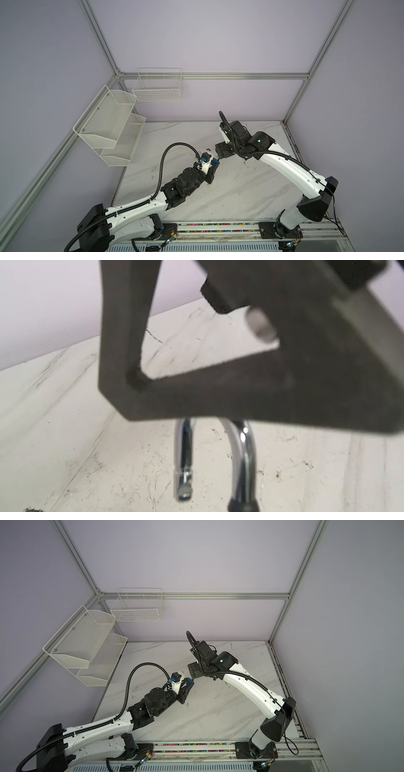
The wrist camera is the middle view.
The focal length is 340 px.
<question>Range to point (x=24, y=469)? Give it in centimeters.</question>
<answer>40.7 cm</answer>
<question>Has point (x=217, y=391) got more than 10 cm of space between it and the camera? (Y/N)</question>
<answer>N</answer>
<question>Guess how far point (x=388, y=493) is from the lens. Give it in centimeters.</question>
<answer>40.7 cm</answer>
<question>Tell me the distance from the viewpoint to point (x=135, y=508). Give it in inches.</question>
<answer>14.8 in</answer>
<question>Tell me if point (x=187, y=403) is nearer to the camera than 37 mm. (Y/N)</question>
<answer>N</answer>
